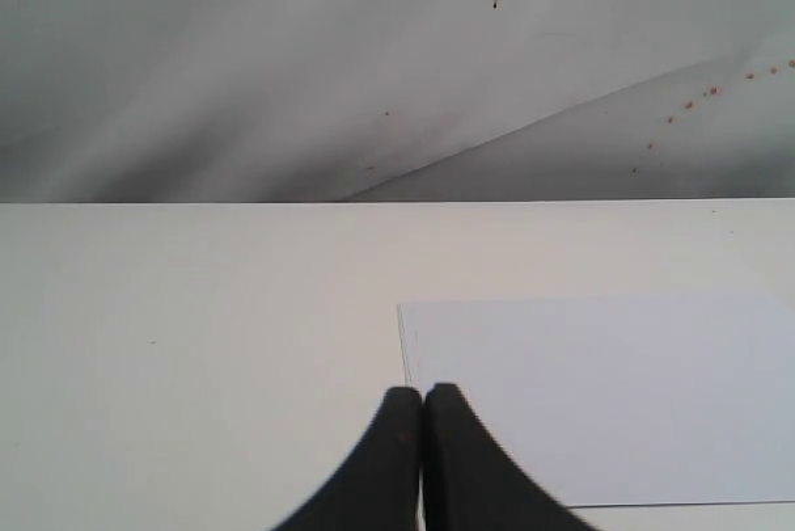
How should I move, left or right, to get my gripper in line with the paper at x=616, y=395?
right
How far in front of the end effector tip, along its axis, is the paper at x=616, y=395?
30.3 cm
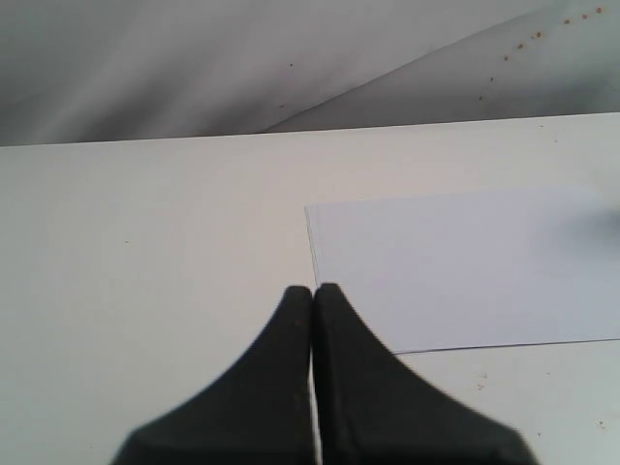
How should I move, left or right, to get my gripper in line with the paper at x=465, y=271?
right
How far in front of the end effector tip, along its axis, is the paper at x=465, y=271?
29.9 cm
